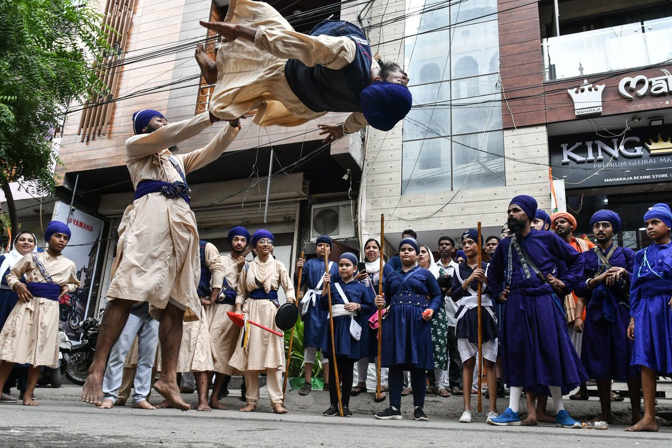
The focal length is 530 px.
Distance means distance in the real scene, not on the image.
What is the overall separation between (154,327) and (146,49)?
33.5 feet

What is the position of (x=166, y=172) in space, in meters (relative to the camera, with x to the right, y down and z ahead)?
(-1.22, -0.37, 3.82)

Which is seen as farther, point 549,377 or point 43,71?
point 43,71

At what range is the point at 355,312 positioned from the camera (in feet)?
19.6

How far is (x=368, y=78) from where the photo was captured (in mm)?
3146

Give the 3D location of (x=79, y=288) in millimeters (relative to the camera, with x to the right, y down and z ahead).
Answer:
(-6159, 1555, 12789)

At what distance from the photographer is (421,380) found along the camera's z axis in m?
4.92

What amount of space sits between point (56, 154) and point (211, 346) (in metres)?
9.52

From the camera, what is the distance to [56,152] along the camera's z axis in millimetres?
12812

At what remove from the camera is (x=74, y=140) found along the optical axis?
1277 cm

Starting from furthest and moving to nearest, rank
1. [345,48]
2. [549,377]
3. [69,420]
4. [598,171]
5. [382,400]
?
[598,171] > [382,400] > [549,377] > [345,48] > [69,420]

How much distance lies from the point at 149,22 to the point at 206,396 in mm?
11473

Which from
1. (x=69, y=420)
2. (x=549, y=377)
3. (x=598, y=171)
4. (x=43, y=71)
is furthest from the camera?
(x=598, y=171)

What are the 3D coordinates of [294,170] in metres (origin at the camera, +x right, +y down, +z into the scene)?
(-0.90, -1.16, 11.58)

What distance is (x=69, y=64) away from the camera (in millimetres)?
8789

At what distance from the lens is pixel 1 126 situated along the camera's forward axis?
8.14m

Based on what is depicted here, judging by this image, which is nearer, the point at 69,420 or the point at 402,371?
the point at 69,420

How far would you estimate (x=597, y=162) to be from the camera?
1011cm

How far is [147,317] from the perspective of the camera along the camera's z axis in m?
4.90

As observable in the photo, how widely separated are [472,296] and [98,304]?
10.8 metres

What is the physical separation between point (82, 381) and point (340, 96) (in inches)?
286

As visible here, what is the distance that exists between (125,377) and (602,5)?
12.0 metres

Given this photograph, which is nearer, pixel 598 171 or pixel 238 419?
pixel 238 419
